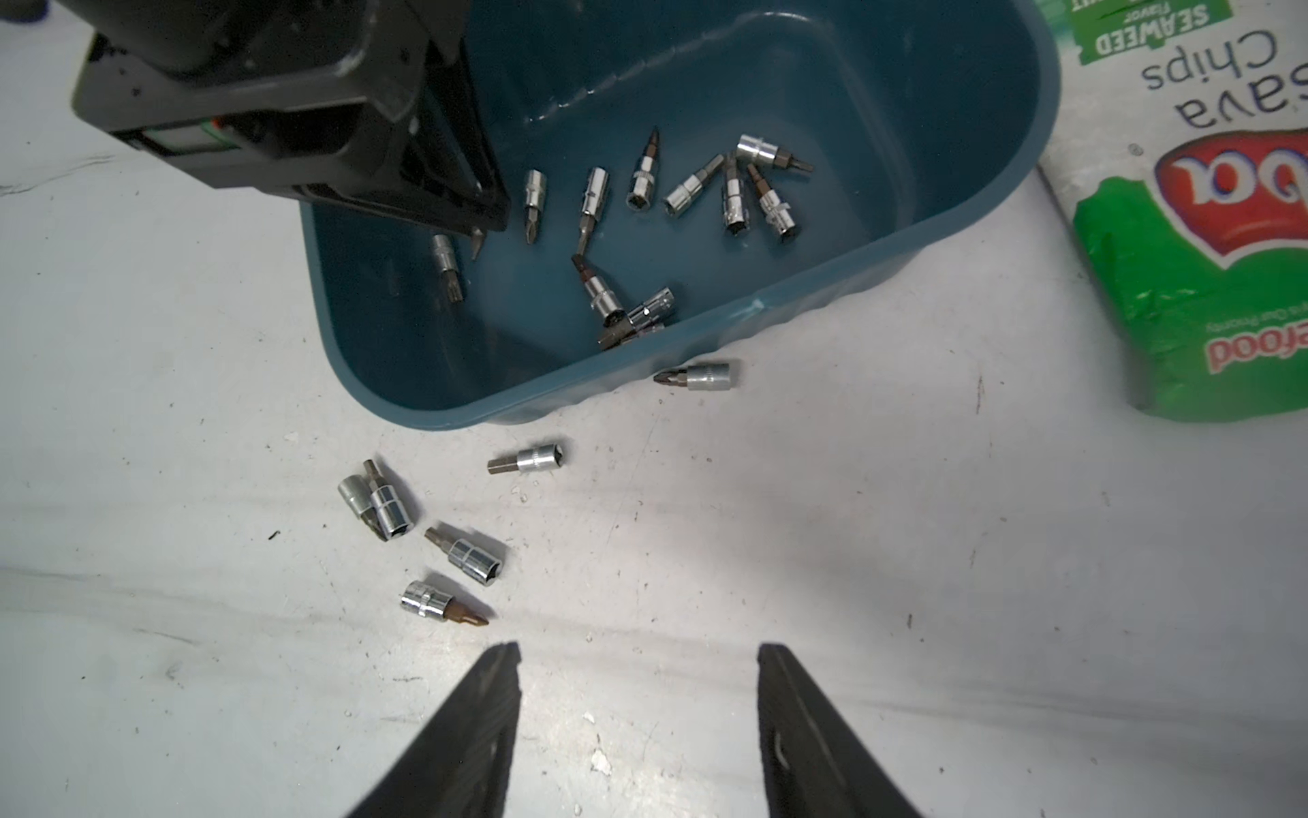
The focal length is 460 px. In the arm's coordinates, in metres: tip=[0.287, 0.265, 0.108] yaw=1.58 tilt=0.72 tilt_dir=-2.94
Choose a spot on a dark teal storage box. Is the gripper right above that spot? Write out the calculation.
Dark teal storage box: pixel (910, 92)
Going straight down, the gripper lands at: (680, 601)
Gap right in the picture ~ 0.099 m
Gap up in the picture ~ 0.190 m
Picture right, in the arm's axes = (cos(yaw), sin(yaw)) = (cos(1.58), sin(1.58)) = (-0.009, 1.000)
Picture up, in the arm's axes = (-sin(yaw), cos(yaw)) = (-1.000, -0.009)
Move = gap right * picture right + gap up * picture up = 0.099 * (-0.009, 1.000) + 0.190 * (-1.000, -0.009) = (-0.191, 0.097) m
Goal = tip + move = (0.287, 0.265) + (-0.191, 0.097) = (0.096, 0.362) m
Length of the move = sqrt((-0.191)**2 + 0.097**2) = 0.214 m
Lined up (within 0.02 m)? 0.214 >= 0.02, so no
